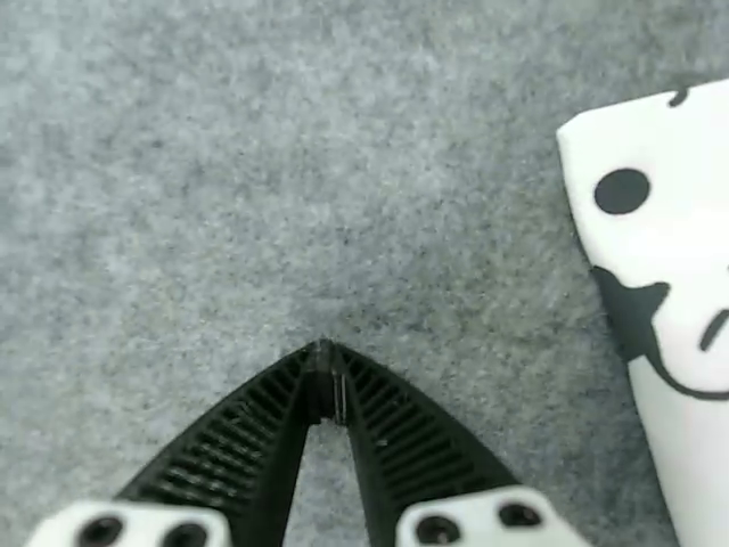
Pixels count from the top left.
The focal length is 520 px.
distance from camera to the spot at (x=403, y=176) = 4.7 inches
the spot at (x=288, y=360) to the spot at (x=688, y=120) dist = 3.9 inches
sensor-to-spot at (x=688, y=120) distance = 4.4 inches
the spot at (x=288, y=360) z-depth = 4.4 inches
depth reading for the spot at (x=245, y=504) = 3.2 inches
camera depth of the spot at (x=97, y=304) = 4.8 inches
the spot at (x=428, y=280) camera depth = 4.8 inches
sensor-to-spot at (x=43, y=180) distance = 4.6 inches
